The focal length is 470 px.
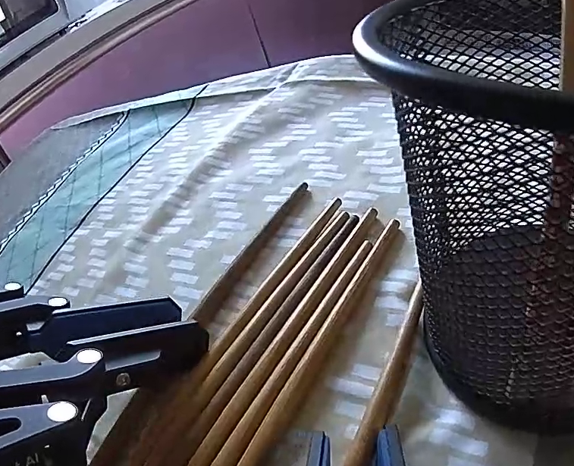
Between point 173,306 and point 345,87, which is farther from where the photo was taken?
point 345,87

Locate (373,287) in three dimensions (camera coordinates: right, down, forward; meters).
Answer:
(0.030, 0.019, 0.162)

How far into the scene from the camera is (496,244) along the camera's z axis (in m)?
0.08

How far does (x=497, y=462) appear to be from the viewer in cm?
10.1

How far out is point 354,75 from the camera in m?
0.30

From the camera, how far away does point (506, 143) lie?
0.207 feet

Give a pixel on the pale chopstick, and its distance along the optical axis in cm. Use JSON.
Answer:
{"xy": [393, 368], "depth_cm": 13.0}

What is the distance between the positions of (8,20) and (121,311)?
0.93 metres

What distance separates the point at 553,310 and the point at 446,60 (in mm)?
68

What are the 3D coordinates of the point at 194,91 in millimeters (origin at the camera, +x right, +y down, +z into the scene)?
(-79, -121, 375)

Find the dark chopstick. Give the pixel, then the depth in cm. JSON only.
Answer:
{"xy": [264, 232], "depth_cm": 20.1}

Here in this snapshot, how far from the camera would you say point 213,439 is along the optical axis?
0.13m

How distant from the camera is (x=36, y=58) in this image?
66.2 centimetres

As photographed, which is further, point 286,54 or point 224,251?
point 286,54

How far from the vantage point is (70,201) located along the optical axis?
1.031 feet

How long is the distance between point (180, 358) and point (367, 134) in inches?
6.09

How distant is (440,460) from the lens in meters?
0.11

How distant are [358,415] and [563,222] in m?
0.09

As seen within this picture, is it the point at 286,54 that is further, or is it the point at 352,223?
the point at 286,54
